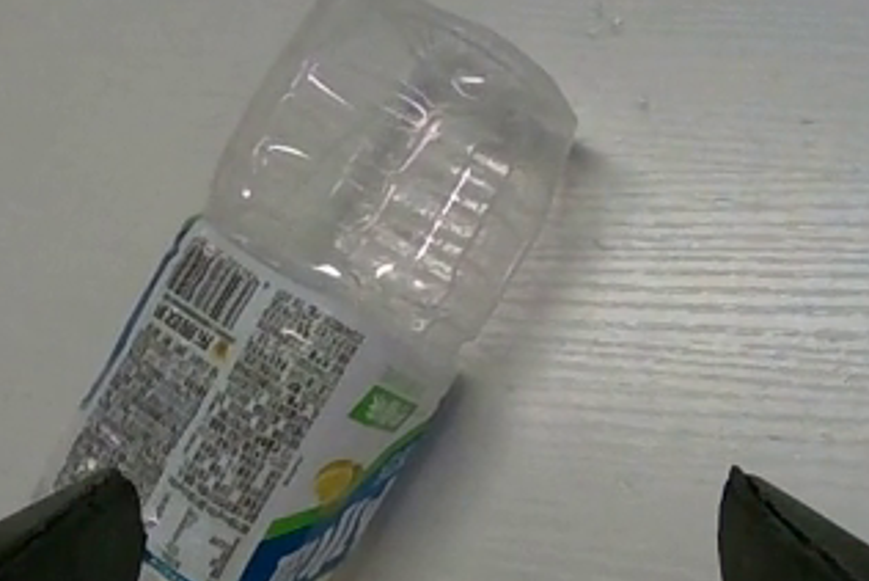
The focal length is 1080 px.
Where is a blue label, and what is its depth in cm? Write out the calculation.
Location: (314, 351)
Edges: (156, 574), (321, 298)
Apparent size = √((321 − 156)² + (574 − 298)²) = 322 px
Actual size ≈ 6.8 cm
Distance from the camera = focal length × actual size / apparent size = 1080 × 6.8 / 322 = 22.8 cm
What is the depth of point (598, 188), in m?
0.275
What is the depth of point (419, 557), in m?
0.277
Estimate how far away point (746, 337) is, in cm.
26.0
